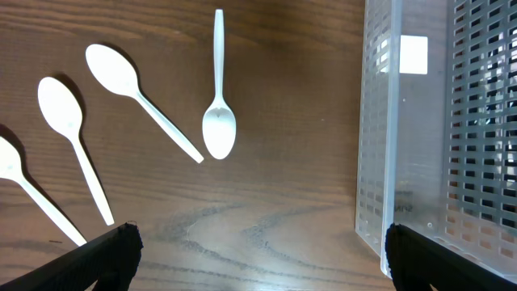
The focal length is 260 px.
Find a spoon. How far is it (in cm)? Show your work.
Pixel: (114, 72)
Edges: (88, 46), (202, 160)
Size in the image = √((202 - 88)² + (160 - 46)²) = 161 px
True size ≈ 17.5 cm
Depth = focal length · true size / size in the image = 260 · 17.5 / 161 = 28.3 cm
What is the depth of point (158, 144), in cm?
29.3
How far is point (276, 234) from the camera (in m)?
0.299
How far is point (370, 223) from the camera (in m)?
0.270
